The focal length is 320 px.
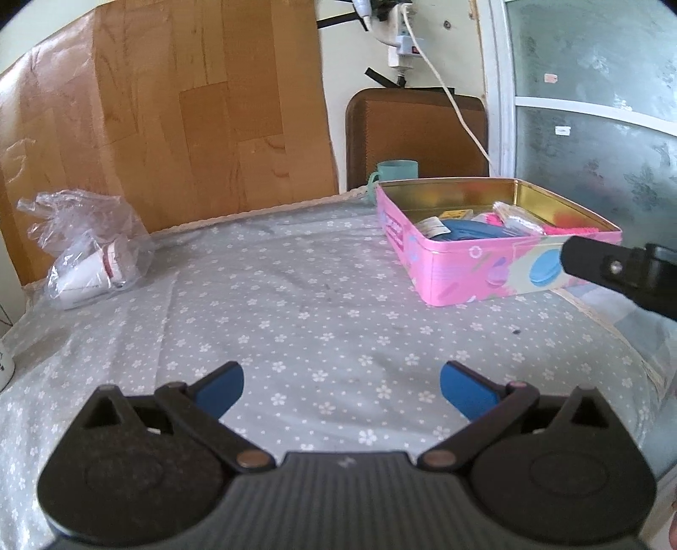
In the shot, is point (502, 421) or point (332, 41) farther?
point (332, 41)

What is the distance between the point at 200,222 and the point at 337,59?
15.95 inches

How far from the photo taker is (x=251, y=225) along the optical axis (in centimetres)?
57.0

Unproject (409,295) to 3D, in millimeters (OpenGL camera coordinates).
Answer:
(69, -6, -335)

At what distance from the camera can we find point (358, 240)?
1.602ft

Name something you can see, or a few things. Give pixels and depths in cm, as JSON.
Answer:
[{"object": "plastic bag", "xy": [91, 250], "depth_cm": 39.2}, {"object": "pink tin", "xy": [477, 267], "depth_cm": 29.1}, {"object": "flowered cloth", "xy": [296, 322], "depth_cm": 31.2}]

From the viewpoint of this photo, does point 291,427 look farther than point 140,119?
No

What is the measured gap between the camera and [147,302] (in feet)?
1.24

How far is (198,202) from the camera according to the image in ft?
1.71

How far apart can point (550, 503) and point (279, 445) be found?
185 millimetres

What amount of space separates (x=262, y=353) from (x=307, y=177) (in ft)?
1.33

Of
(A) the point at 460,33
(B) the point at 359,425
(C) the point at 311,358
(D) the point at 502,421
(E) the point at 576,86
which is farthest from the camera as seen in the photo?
(A) the point at 460,33

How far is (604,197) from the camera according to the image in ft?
1.40

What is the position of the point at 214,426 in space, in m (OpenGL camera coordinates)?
(-0.033, -0.034, -0.069)

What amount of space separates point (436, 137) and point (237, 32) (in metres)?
0.45

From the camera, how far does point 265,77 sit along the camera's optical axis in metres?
0.45

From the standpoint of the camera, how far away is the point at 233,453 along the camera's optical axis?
5.9 centimetres

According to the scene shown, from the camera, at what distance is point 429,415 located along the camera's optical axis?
203 mm
